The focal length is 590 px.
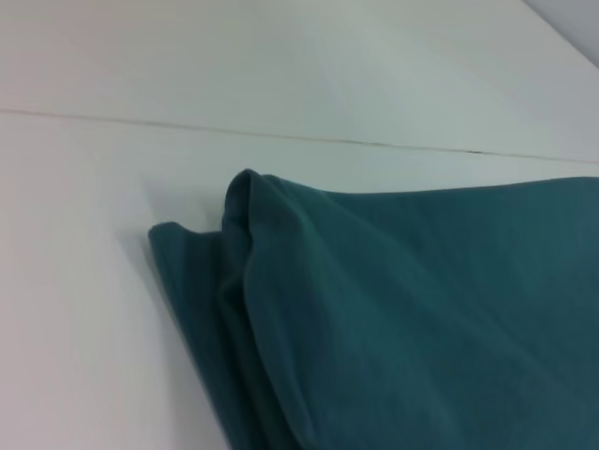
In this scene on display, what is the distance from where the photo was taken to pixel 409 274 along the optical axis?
34.3cm

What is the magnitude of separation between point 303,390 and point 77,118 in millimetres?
203

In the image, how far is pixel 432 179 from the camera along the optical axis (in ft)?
1.478

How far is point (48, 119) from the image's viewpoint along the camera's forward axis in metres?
0.320

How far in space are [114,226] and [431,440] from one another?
173mm

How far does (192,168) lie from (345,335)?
0.142 metres

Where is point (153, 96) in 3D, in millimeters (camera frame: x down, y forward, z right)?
(-81, 375, -92)

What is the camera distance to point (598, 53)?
930 millimetres

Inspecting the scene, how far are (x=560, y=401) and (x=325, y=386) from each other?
13.7 centimetres

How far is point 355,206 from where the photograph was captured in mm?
359

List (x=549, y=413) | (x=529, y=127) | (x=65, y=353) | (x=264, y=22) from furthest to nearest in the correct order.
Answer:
(x=529, y=127) → (x=264, y=22) → (x=549, y=413) → (x=65, y=353)

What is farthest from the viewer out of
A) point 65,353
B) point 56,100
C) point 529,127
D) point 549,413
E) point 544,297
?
point 529,127

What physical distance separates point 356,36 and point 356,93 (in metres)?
0.122

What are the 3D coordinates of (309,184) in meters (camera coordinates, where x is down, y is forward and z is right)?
(-0.026, 0.379, 0.007)

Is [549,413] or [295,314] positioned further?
[549,413]

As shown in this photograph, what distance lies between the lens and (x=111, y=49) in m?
0.393

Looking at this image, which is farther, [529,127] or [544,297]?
[529,127]

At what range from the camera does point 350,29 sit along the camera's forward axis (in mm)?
601

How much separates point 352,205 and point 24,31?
0.228 metres

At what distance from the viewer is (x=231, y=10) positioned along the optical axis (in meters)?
0.515

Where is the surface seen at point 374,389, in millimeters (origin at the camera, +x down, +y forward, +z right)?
(68, 248, 31)

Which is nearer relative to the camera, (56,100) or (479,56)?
(56,100)

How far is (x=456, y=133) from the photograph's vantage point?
0.529 m
